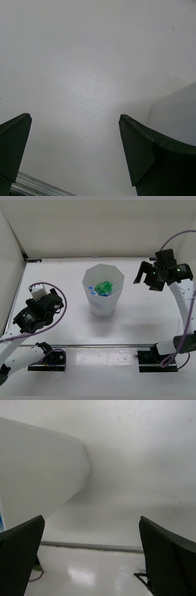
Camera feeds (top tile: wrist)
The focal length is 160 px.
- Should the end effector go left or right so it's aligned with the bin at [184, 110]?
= right
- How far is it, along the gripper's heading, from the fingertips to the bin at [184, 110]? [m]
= 0.084
